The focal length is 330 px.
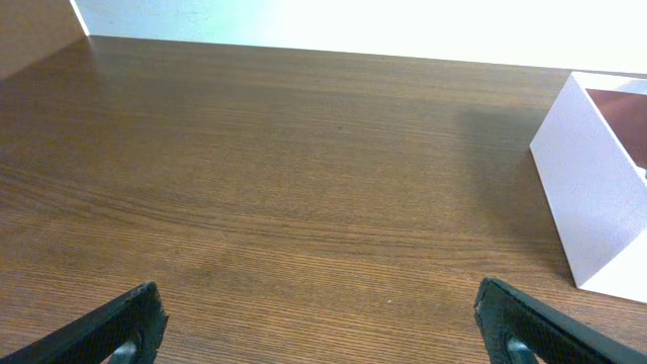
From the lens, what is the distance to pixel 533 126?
418 mm

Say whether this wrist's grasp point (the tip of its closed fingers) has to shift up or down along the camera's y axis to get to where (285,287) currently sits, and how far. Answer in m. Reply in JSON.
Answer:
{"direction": "down", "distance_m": 0.047}

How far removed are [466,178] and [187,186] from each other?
0.288 m

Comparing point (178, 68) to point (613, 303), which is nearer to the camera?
point (613, 303)

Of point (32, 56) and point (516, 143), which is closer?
point (516, 143)

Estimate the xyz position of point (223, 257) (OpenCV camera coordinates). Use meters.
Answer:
(-0.084, 0.061, 0.271)

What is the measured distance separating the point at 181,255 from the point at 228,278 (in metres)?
0.049

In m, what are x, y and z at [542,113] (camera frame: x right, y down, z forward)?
(0.294, -0.094, 0.441)

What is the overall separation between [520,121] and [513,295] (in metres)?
0.418

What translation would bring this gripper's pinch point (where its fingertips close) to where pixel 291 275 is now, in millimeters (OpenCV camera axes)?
(-26, 40, 165)

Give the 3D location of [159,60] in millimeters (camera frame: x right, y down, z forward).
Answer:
(-281, -208, 550)

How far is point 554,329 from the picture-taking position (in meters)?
0.065

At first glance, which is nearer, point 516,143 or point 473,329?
point 473,329

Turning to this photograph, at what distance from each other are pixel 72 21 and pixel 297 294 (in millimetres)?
685

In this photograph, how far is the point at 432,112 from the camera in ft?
1.443

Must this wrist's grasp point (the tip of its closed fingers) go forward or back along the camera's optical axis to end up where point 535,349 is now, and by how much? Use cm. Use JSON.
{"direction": "back", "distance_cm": 2.5}

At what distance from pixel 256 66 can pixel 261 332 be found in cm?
43.1

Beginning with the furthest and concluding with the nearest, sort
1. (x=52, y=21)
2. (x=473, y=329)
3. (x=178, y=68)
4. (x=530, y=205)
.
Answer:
(x=52, y=21) > (x=178, y=68) > (x=530, y=205) > (x=473, y=329)

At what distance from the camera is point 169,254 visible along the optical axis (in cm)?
27.2

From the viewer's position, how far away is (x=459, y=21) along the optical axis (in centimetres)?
52.6

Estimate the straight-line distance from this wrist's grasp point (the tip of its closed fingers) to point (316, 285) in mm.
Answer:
165

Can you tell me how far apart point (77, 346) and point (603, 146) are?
0.335m

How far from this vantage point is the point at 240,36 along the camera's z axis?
59.2 cm

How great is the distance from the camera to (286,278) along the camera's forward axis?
25.8 centimetres

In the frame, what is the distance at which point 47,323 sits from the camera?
230 millimetres

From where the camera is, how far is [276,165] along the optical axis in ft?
1.171

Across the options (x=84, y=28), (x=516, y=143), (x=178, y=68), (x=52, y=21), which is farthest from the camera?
(x=84, y=28)
